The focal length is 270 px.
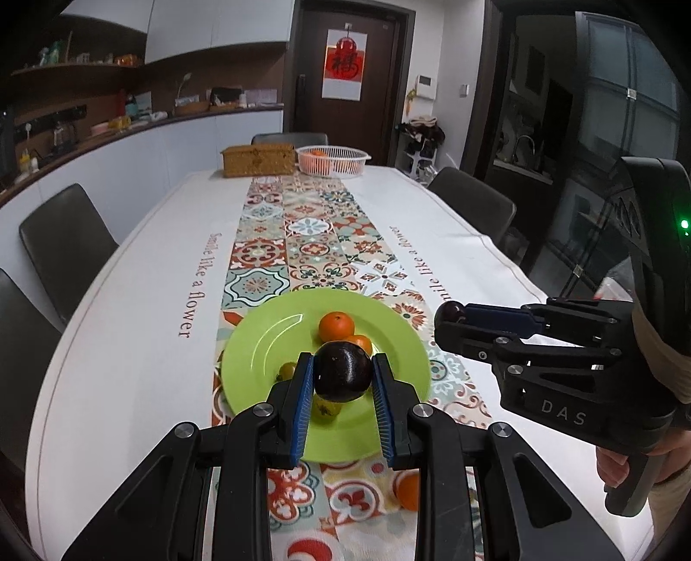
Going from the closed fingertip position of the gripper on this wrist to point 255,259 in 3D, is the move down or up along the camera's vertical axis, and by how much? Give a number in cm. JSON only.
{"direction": "up", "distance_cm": 9.3}

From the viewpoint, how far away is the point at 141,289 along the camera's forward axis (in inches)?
13.54

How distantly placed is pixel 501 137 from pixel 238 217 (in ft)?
7.385

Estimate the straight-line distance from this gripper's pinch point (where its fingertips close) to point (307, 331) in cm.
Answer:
18.6

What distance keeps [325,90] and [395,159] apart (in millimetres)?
868

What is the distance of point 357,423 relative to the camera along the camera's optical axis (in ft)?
0.743

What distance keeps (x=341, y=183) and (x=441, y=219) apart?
1.108 feet

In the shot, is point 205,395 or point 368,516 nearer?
point 368,516

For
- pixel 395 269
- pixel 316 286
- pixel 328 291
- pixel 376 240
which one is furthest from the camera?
pixel 376 240

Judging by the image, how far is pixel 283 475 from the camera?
18.8 cm

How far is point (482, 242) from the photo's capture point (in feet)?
1.891

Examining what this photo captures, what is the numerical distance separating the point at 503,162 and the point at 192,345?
7.984 ft

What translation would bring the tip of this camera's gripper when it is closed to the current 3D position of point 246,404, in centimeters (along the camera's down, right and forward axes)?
(6.8, -8.9, 8.9)

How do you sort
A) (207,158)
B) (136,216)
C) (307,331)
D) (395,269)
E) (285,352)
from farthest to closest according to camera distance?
(207,158), (136,216), (395,269), (307,331), (285,352)

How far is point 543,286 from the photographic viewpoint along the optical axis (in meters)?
1.227

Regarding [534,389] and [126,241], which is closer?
[534,389]

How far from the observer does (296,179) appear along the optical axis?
80.4 centimetres

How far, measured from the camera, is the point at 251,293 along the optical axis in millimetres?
364

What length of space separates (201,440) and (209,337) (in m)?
0.260

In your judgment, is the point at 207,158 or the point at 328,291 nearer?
the point at 328,291

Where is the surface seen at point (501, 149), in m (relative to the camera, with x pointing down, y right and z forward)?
(-1.430, 1.589, 2.017)

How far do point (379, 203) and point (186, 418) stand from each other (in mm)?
659

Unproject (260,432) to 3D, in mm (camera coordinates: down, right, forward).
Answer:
(42, -25, 70)

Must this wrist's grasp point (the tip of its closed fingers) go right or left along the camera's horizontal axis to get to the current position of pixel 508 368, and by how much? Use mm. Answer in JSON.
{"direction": "right", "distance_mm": 68}

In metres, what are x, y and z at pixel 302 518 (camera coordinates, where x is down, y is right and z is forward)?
(0.186, -0.033, 0.158)

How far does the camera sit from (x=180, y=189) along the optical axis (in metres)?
0.713

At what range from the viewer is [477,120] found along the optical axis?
4.497 ft
